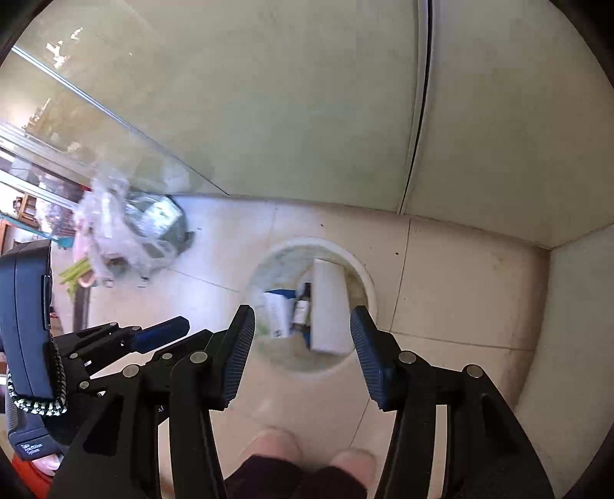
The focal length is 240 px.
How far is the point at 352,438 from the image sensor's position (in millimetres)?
319

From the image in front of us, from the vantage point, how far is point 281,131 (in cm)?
17.7

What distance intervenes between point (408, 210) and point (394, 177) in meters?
0.084

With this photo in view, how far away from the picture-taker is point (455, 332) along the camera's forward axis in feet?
1.017

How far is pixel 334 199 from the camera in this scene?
30.6cm

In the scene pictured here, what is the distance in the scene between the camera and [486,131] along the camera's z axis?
101 mm

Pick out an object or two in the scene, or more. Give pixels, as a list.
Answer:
- long white box (330, 306)
- round white waste bin (364, 276)
- black cap (307, 288)

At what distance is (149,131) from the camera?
19.1 cm

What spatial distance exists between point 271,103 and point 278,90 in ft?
0.050

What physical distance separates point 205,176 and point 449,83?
321 mm

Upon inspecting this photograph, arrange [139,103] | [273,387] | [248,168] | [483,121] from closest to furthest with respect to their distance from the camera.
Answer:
[483,121] < [139,103] < [248,168] < [273,387]

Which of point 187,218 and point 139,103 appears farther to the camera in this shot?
point 187,218

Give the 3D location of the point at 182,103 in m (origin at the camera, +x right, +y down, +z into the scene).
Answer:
(-0.095, -0.121, 0.146)

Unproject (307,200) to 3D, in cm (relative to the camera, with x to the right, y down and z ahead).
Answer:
(1.0, -7.8, 33.5)

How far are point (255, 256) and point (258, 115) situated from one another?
332 millimetres

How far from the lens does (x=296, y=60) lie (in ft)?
0.321

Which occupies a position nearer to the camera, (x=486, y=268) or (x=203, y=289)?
(x=486, y=268)

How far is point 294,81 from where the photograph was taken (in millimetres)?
115
